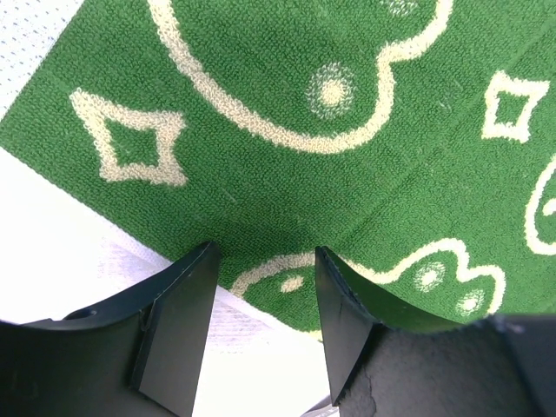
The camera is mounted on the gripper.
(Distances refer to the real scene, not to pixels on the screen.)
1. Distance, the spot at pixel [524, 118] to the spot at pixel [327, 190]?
10.5 cm
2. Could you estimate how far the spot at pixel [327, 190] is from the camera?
15.4 cm
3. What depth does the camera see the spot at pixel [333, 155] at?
14.8 cm
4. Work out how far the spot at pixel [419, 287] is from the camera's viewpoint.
19.4 cm
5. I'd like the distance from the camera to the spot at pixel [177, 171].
13.3 cm
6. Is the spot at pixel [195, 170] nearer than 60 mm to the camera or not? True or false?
false
